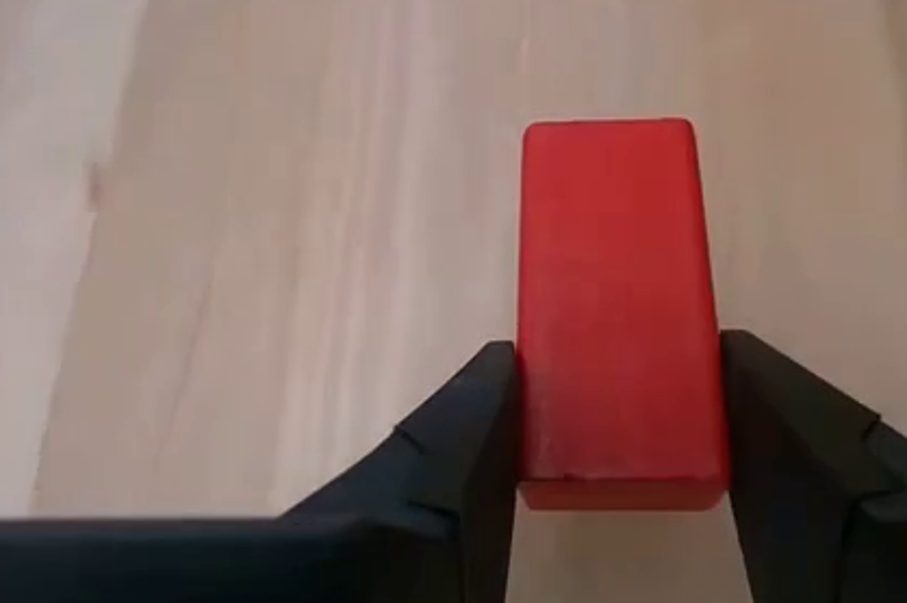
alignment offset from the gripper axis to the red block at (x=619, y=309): 0.002 m to the right; 0.016 m up.
